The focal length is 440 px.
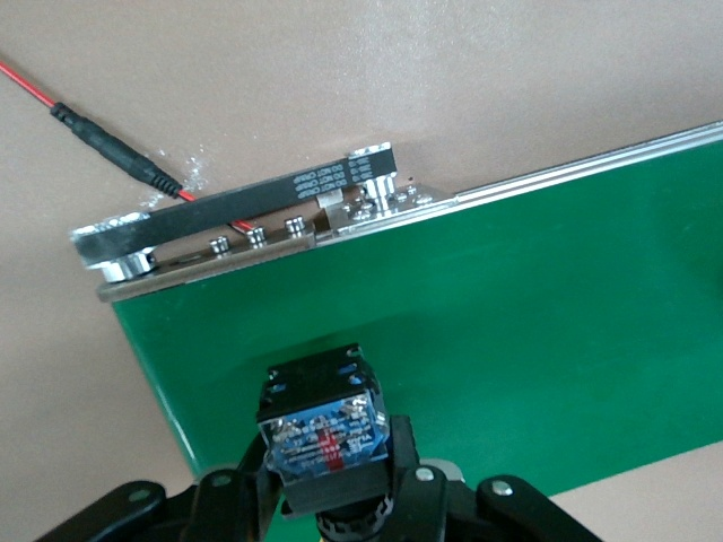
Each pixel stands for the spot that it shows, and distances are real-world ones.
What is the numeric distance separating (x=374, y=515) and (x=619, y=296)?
5.12 inches

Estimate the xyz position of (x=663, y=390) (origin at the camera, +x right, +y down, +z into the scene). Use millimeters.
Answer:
(137, 52, 199)

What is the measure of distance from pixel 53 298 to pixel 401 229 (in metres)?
0.180

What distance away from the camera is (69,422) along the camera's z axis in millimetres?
237

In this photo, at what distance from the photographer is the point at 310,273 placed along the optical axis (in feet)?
0.523

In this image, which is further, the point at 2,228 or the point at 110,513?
the point at 2,228

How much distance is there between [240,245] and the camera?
16.3 cm

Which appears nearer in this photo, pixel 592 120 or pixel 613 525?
pixel 592 120

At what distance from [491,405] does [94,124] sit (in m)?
0.214

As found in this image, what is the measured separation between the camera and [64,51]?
0.186 meters

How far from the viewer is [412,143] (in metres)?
0.219

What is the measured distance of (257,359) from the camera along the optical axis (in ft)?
0.550

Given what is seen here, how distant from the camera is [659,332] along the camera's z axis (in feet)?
0.620

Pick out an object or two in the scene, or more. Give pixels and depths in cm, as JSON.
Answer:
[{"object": "blue relay", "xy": [325, 435], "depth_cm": 12.6}]

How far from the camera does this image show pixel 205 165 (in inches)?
8.18

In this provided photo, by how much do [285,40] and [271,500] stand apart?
18.8 cm

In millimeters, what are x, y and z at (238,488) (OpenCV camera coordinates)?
(-32, 55, 112)

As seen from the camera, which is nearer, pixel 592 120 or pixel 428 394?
pixel 428 394
